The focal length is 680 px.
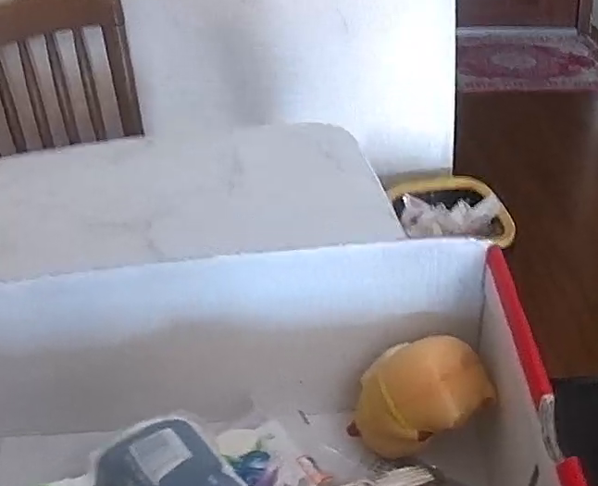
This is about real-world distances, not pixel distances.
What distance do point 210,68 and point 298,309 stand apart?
1.00 m

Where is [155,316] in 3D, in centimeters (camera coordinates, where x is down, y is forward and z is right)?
(3.3, 31.0, -6.5)

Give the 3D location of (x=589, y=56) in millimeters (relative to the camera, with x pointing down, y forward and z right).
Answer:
(-797, 2610, 1193)

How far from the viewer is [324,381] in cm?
33.8

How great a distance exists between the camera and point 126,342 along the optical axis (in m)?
0.32

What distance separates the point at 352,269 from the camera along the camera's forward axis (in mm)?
300

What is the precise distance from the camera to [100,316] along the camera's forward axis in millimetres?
308

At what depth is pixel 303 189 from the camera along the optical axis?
0.53m

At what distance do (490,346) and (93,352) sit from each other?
0.612ft

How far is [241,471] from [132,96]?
1.01 meters

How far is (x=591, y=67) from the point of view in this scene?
2.54 m

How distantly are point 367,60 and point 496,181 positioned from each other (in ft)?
2.71

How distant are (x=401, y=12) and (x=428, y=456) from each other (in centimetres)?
103.8

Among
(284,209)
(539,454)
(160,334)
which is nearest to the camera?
(539,454)

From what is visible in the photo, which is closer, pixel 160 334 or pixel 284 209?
pixel 160 334

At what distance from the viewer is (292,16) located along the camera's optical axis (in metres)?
1.19

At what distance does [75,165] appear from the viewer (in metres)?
0.60

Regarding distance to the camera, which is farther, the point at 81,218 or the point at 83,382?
the point at 81,218

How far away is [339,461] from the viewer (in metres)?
0.32

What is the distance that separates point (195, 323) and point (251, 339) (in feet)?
0.09

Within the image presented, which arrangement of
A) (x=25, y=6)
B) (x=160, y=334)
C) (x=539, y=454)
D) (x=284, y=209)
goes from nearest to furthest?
(x=539, y=454) → (x=160, y=334) → (x=284, y=209) → (x=25, y=6)

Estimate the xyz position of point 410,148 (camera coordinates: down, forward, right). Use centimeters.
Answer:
(-19.1, 136.3, 22.2)
